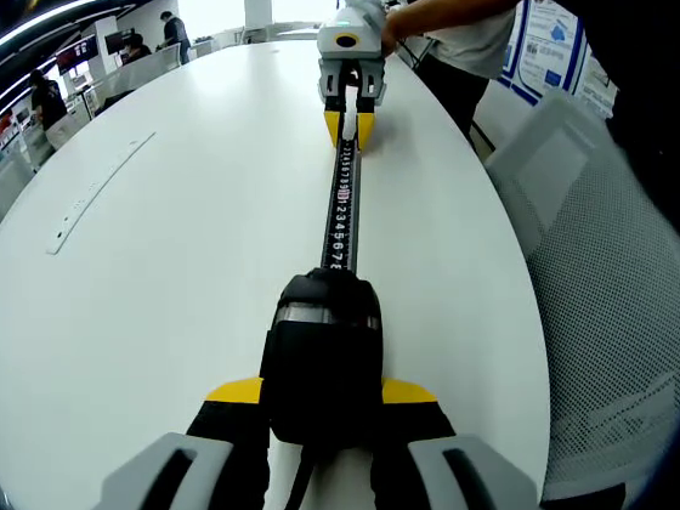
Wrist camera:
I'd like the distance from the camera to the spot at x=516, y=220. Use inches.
Approx. 12.0 in
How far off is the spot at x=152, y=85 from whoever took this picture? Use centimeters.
Approx. 67.1 cm
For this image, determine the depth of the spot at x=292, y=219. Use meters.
Approx. 0.232 m
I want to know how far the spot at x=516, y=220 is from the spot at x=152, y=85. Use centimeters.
Approx. 128.0 cm
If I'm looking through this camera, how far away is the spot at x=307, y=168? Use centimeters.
Approx. 28.2 cm
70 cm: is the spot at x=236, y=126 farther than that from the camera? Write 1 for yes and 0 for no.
0
